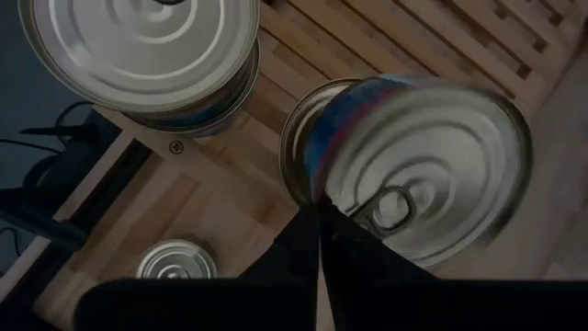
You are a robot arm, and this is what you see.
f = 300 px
Point (237, 271) — depth? Spell it out. -> thirty-five centimetres
Need to know if the plain ringed lid at (142, 50) is further from the camera than point (485, 83). Answer yes or no. -> no
depth of point (189, 166)
Spell it out. -> twenty centimetres
How far is point (34, 81) beyond point (78, 244) as seen from the camera? Spell it out. -> seventy-seven centimetres
What depth would a depth sensor at the camera report for point (135, 89)? Spell it out. -> eleven centimetres
How far would I have to move to get from point (78, 244) to the plain ringed lid at (142, 50) in a straight line? Spell it out. -> twenty-nine centimetres
Tell me the distance from the camera to point (35, 250). Spell it out. -> thirty centimetres
